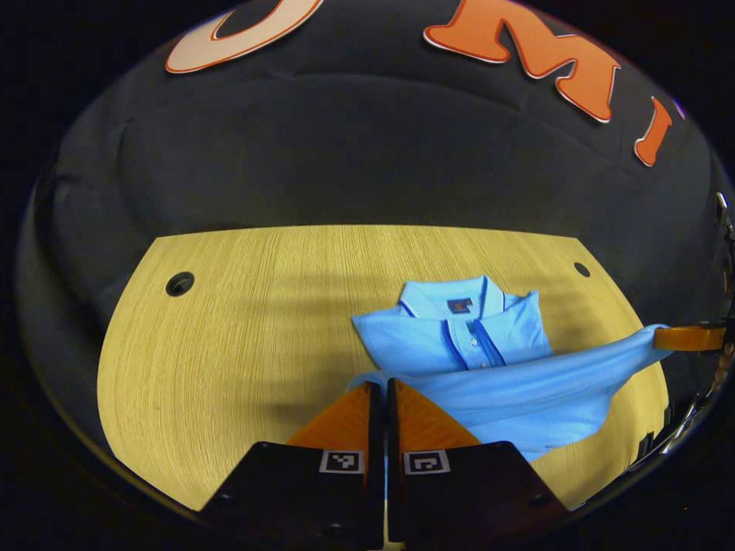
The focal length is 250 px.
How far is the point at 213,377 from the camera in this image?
9.06 inches

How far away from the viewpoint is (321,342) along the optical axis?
0.288 meters

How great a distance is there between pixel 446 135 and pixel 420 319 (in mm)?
307

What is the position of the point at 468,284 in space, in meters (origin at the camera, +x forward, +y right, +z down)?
(0.369, 0.161, 0.015)

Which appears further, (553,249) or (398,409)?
(553,249)

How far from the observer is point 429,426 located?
8.7cm

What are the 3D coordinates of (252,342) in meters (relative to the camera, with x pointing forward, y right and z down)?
(0.276, -0.147, 0.095)

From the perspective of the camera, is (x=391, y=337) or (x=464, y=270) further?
(x=464, y=270)

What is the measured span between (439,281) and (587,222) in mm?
548

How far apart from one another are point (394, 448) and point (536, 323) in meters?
0.338

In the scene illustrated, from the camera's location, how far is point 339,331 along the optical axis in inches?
11.91

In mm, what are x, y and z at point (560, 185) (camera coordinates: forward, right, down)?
(365, 402, -223)

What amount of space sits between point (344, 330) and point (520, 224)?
0.483m

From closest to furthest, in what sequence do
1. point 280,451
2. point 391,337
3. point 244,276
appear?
point 280,451, point 391,337, point 244,276

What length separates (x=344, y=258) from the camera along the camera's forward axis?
0.410m

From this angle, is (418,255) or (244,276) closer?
(244,276)

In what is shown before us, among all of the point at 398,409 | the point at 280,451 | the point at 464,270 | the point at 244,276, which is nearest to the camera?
the point at 280,451

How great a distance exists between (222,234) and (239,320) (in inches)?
9.73

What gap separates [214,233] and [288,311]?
0.289m

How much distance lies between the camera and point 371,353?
27.7cm

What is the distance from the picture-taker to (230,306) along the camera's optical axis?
0.314 meters

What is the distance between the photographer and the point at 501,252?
0.460 meters

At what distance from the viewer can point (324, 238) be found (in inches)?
17.53
